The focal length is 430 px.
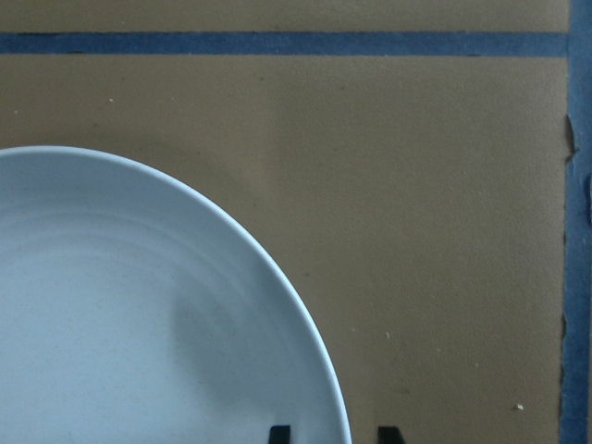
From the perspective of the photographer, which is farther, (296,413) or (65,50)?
(65,50)

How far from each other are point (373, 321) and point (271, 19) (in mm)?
133

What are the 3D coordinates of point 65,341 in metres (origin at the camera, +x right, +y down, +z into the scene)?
(-0.096, 0.050, 0.177)

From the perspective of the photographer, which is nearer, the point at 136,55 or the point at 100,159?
the point at 100,159

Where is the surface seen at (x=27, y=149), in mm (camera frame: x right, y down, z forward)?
(-99, -26, 156)

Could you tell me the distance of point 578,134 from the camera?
16.7 centimetres

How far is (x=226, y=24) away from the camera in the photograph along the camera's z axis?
0.184m

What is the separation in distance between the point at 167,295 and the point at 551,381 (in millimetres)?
153

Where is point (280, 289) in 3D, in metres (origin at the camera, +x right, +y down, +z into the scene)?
(-0.006, 0.024, 0.151)

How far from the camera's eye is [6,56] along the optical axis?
0.194 meters

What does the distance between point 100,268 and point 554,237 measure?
18.2 cm

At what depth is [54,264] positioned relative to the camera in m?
0.178

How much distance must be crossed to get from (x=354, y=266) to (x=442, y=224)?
0.127 ft

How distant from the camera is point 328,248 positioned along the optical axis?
17.4 cm

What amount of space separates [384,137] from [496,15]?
0.220ft

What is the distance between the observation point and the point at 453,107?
172 mm

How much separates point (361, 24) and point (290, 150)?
0.060m

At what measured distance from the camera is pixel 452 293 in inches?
6.60

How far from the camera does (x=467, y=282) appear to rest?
167mm

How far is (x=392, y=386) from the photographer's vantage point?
0.168 metres

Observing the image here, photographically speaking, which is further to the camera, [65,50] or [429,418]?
[65,50]
